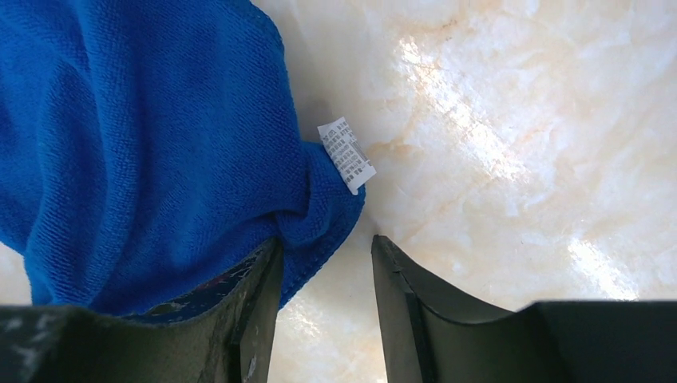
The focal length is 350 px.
[request] Could you estimate how far the spot at pixel (560, 61) is from the camera, in millimetres? Leave out the unit.
[reply] 124
[request] Which one is more distant from the lens: the spot at pixel (613, 278) or the spot at pixel (243, 115)?
[reply] spot at pixel (613, 278)
[request] Along the viewing direction, how far away is the spot at pixel (659, 34), in millimetres? Leave out the unit.
[reply] 120
[request] At what distance from the camera does the spot at pixel (472, 247) appear, in millimetres? Leave out the unit.
[reply] 149
[request] What's the depth to the spot at pixel (298, 107), in millimetres? Leave out the unit.
[reply] 135
[request] In the actual world, the spot at pixel (298, 107) is how far from the spot at pixel (613, 278), in millimetres? Leave out the unit.
[reply] 155
